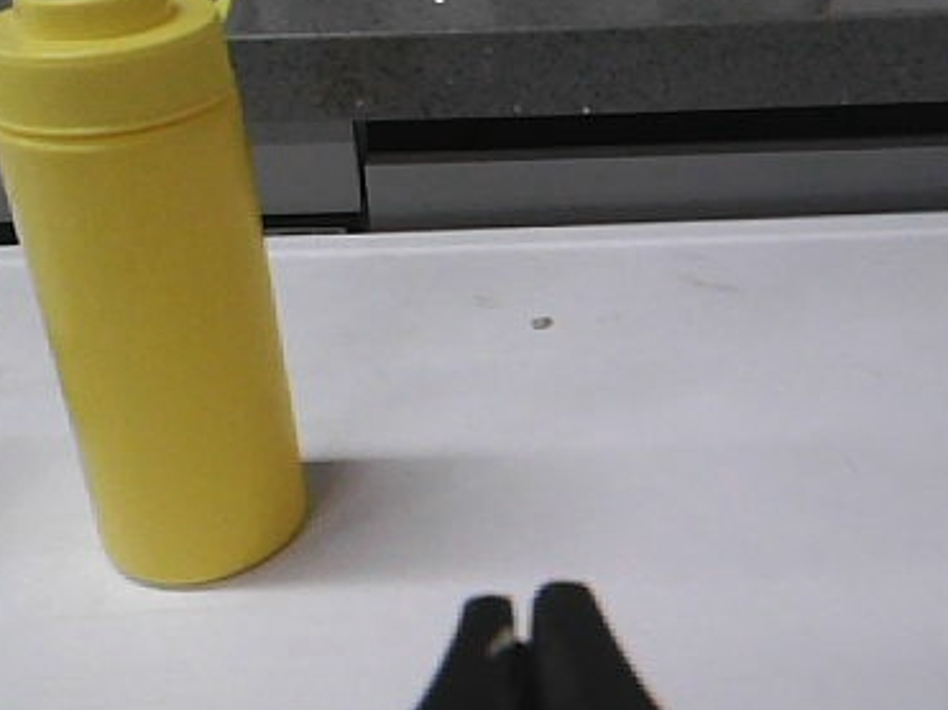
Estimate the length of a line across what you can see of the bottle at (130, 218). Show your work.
True span ≈ 5.9 cm
Endpoints: (24, 242), (254, 192)
Span in pixels = sqrt((254 - 24)^2 + (242 - 192)^2) = 235 px
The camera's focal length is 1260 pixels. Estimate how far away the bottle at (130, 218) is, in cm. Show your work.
Distance from the camera = focal length * true span / span in pixels = 1260 * 5.9 / 235 = 31.6 cm
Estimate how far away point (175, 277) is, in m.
0.326
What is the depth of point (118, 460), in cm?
35.3
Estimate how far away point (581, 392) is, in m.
0.465
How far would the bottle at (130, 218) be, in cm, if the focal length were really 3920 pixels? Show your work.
Distance from the camera = focal length * true span / span in pixels = 3920 * 5.9 / 235 = 98.4 cm
